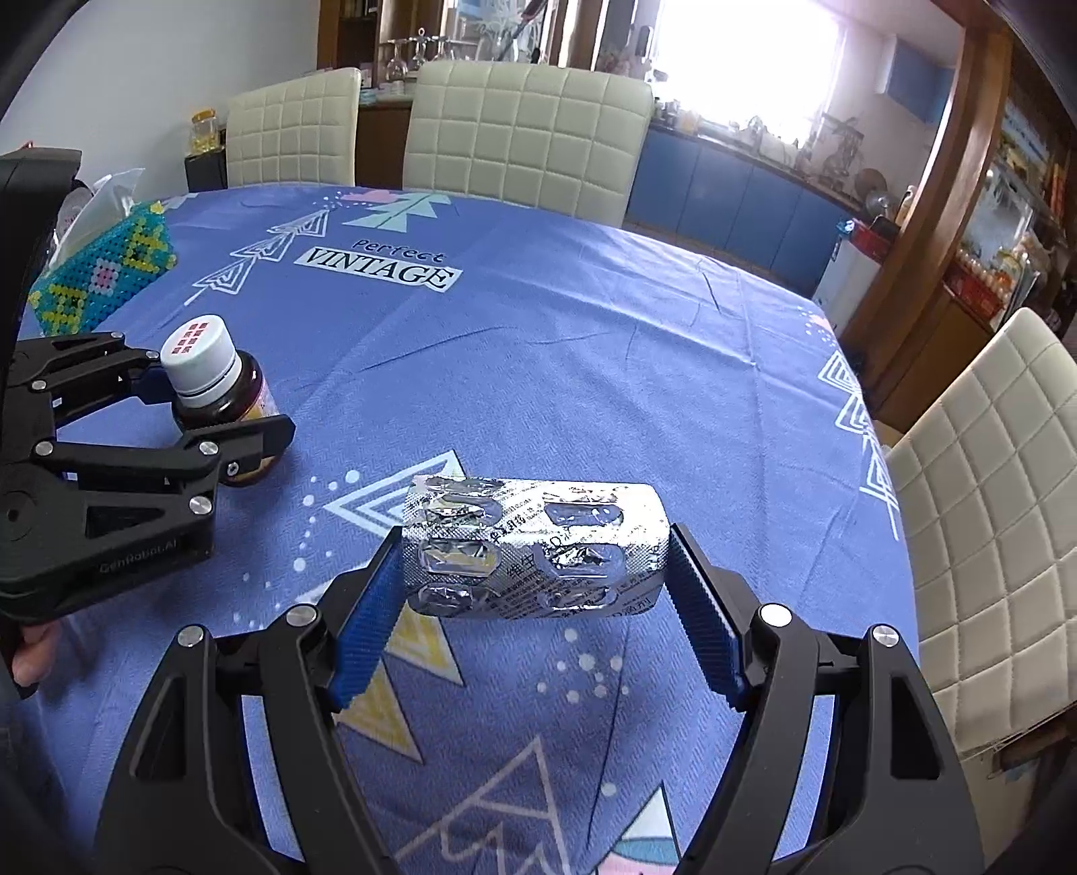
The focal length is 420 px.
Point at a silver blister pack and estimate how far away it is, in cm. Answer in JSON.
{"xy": [488, 548], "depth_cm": 10.4}
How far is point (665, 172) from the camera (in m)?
2.292
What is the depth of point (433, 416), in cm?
21.8
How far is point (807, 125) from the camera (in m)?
1.921
